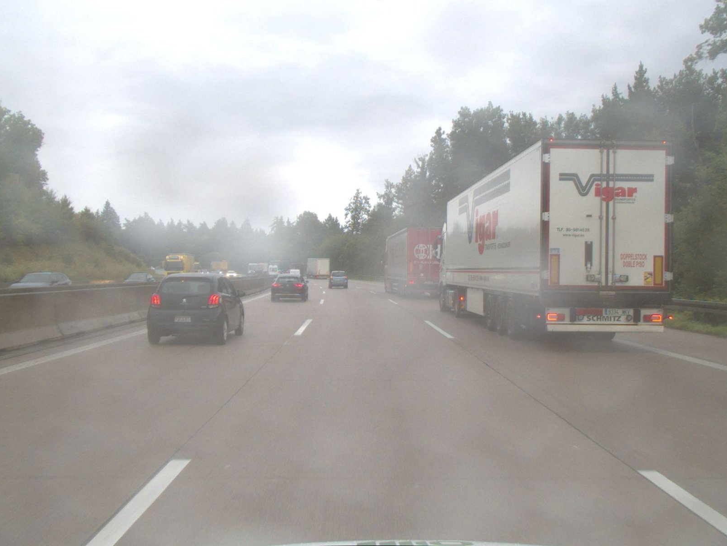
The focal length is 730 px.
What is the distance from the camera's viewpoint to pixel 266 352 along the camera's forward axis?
552 inches

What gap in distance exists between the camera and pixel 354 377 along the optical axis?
10.8m

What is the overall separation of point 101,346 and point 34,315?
58.7 inches

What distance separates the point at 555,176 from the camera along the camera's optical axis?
13.4 meters

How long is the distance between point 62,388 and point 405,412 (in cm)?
476

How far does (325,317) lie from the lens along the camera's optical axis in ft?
81.4

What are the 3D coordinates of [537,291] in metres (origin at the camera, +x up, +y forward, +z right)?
(-0.34, 14.09, 3.36)

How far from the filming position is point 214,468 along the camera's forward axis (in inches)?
225

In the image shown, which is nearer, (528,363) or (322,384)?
(322,384)

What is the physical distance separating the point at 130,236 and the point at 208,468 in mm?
8670

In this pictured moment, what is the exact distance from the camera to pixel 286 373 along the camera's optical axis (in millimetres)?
11378

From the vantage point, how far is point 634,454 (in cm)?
624

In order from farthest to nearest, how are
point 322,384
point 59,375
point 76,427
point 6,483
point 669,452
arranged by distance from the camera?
point 59,375, point 322,384, point 76,427, point 669,452, point 6,483

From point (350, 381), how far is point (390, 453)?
4218 millimetres

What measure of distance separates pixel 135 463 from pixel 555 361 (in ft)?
29.8

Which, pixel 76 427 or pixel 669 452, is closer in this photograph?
pixel 669 452

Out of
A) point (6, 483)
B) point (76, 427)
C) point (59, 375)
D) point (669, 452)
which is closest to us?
point (6, 483)

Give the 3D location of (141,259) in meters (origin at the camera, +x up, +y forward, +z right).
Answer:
(0.23, 13.58, -4.08)

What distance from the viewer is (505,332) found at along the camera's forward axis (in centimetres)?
1360

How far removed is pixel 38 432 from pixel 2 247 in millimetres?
72105

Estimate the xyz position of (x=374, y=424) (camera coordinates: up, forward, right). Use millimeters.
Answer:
(-1464, 7478, 114)

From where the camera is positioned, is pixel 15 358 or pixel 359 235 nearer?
pixel 15 358

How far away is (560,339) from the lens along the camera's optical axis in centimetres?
1340
